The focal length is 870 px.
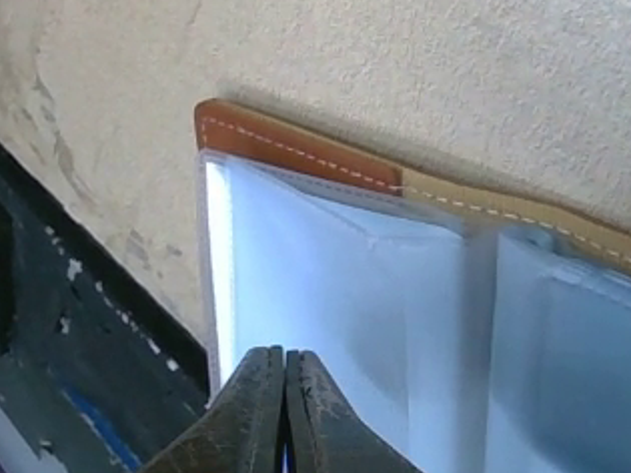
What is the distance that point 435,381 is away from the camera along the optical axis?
0.15 metres

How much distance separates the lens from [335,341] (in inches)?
6.64

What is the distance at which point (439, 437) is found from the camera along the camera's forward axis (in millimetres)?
159

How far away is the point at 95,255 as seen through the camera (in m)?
0.27

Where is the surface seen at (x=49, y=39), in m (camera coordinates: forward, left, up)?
(0.241, 0.075, 0.055)

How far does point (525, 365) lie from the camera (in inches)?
5.45

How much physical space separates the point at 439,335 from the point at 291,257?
34mm

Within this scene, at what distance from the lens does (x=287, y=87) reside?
6.75 inches

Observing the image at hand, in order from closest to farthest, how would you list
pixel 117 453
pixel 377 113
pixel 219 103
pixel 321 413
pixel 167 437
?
pixel 321 413
pixel 377 113
pixel 219 103
pixel 167 437
pixel 117 453

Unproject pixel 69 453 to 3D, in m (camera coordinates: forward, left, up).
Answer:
(0.329, 0.094, -0.082)

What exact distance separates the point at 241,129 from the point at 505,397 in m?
0.07

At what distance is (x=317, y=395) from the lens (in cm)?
11.5

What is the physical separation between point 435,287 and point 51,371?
0.690ft

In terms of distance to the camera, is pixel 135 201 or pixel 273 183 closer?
pixel 273 183

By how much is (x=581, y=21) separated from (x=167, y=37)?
0.345 feet

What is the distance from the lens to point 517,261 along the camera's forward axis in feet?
0.44

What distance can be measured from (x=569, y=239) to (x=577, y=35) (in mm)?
31

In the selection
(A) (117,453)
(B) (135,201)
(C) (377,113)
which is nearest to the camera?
(C) (377,113)

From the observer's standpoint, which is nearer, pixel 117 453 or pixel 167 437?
pixel 167 437

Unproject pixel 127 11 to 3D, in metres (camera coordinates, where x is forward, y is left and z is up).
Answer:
(0.206, 0.045, 0.054)

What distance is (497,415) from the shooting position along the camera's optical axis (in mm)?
147

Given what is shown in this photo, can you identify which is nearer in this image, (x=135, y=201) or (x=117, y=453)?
(x=135, y=201)
